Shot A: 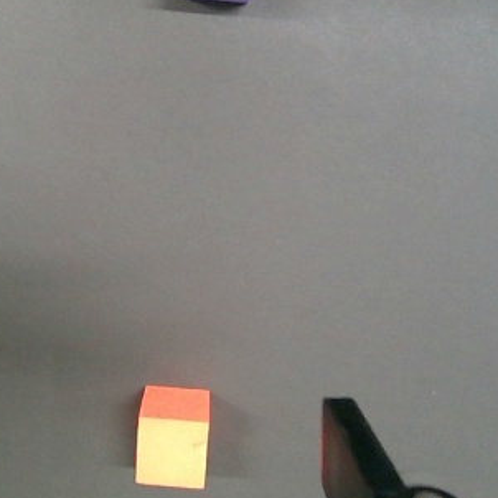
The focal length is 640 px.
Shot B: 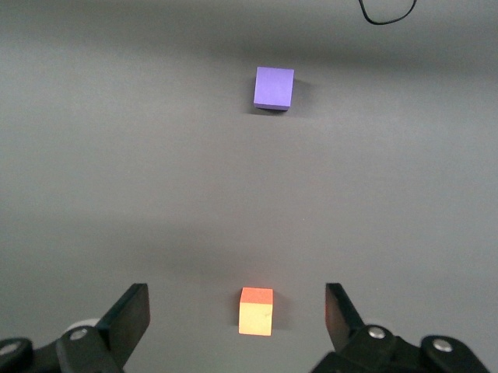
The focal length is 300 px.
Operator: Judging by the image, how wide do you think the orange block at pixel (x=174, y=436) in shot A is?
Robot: Roughly 6.2 centimetres
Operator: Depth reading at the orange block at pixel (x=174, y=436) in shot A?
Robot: Roughly 54.1 centimetres
